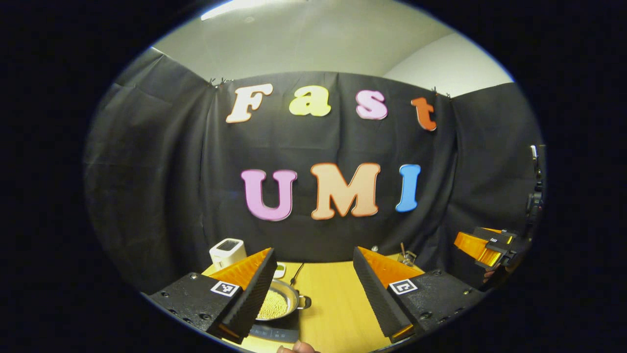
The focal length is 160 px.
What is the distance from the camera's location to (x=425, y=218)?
2.479 ft

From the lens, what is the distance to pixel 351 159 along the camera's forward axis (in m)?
0.748

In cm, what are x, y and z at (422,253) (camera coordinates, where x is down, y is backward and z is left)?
(60.1, -79.0, -76.3)

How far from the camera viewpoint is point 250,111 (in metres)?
0.743

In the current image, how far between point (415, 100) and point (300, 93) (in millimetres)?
715

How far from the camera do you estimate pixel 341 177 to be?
74.3cm

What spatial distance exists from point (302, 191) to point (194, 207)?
0.689 m

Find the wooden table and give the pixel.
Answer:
(333, 299)

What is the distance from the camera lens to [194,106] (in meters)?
0.645

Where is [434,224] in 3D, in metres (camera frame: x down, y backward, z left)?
(0.339, -0.754, -0.780)

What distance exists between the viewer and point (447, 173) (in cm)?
70.8

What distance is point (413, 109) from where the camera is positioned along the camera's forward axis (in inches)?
29.38

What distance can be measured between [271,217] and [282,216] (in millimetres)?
64

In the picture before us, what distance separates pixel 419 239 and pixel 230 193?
1189 mm

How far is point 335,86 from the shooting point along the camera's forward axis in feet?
2.398
